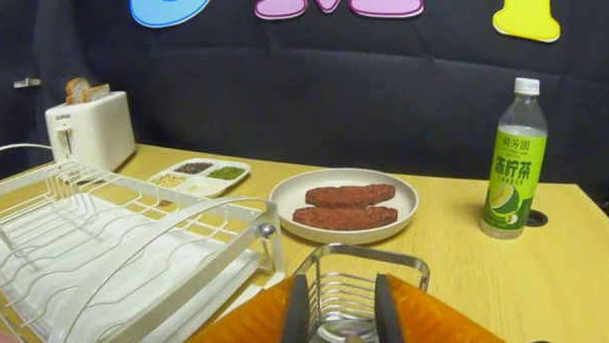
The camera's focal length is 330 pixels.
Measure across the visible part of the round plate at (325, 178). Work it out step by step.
True size ≈ 18.5 cm
Opposite edges: (277, 206), (416, 206)
Size in the image = 416 - 277 = 139 px
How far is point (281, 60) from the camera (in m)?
0.64
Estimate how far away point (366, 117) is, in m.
0.64
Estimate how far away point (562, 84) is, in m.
0.57
